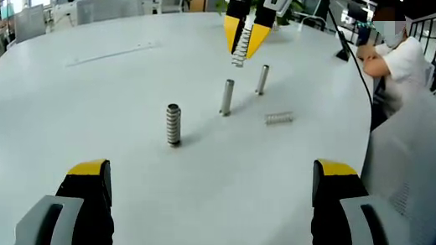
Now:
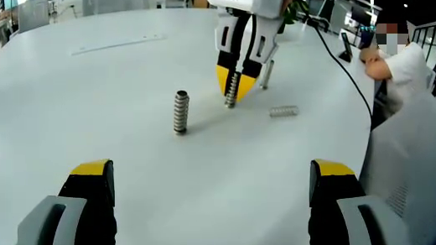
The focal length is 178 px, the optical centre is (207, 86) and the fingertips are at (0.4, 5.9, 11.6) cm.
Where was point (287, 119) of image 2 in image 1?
[284, 125]
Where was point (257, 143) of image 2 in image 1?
[253, 151]
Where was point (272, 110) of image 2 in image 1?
[268, 117]
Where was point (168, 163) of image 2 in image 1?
[163, 175]
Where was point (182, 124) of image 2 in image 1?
[175, 136]
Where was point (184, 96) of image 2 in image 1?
[175, 109]
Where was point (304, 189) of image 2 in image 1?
[306, 193]
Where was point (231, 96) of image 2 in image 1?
[226, 105]
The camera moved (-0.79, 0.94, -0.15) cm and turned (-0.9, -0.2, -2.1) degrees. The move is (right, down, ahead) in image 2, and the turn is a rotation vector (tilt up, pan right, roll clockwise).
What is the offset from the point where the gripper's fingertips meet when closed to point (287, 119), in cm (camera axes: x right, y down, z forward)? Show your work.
In image 1: (284, 125)
Lens distortion: small
Corrected for the turn = (284, 125) rotated by (0.9, 0.2, 2.1) degrees = (283, 125)
Parallax in y = 125 - 119 = 6 px, too small to triangulate
Depth by eye ≈ 26.2 cm
Right of the camera ≈ 12.8 cm
Down from the camera ≈ 5.3 cm
From the fingertips = (right, down, depth) - fingertips = (12.8, 5.3, 26.2) - (0.4, 5.9, 11.6) = (12.4, -0.6, 14.6) cm
Would the fingertips close on that exact spot? no
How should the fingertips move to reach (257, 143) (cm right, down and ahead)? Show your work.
In image 1: (253, 151)
Lens distortion: small
Corrected for the turn = (253, 151) rotated by (0.9, 0.2, 2.1) degrees = (251, 150)
Parallax in y = 150 - 143 = 7 px, too small to triangulate
Depth by eye ≈ 21.4 cm
Right of the camera ≈ 6.4 cm
Down from the camera ≈ 7.3 cm
From the fingertips = (right, down, depth) - fingertips = (6.4, 7.3, 21.4) - (0.4, 5.9, 11.6) = (6.0, 1.4, 9.8) cm
Would the fingertips close on that exact spot? no
